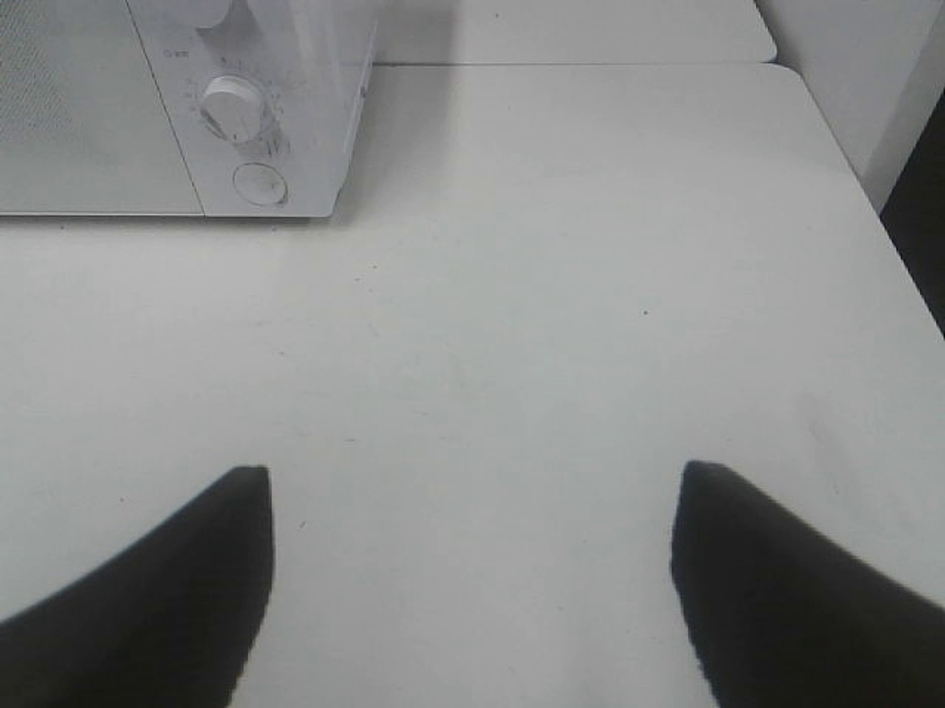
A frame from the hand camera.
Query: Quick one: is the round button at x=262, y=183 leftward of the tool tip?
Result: Yes
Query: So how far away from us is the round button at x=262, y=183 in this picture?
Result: 20.2 inches
